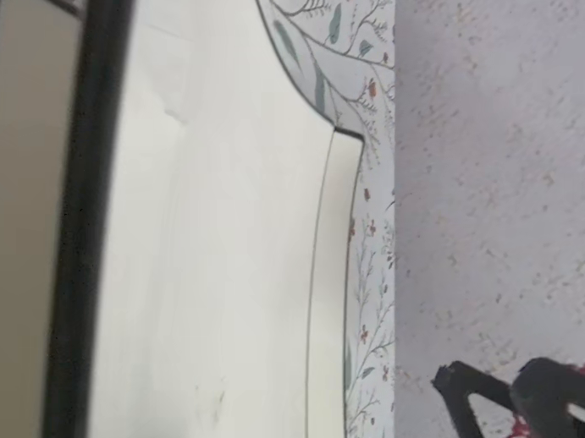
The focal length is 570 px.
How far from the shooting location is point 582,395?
8.26 inches

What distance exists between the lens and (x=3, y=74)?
0.103m

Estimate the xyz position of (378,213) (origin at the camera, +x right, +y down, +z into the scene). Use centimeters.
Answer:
(5.9, -0.2, 47.2)

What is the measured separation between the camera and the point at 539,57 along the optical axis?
52.9 centimetres

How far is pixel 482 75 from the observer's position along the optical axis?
54.7 cm

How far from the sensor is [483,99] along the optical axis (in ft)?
1.790

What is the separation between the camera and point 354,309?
42.4 cm

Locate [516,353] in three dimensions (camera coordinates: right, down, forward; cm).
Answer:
(18.1, 11.1, 53.5)

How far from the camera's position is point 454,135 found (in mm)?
554

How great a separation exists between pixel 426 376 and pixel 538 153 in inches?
8.03

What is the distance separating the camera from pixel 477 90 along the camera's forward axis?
548mm

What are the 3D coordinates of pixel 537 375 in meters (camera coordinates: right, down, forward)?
(0.078, 0.050, 0.211)

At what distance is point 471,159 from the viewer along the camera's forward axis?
54.9 cm
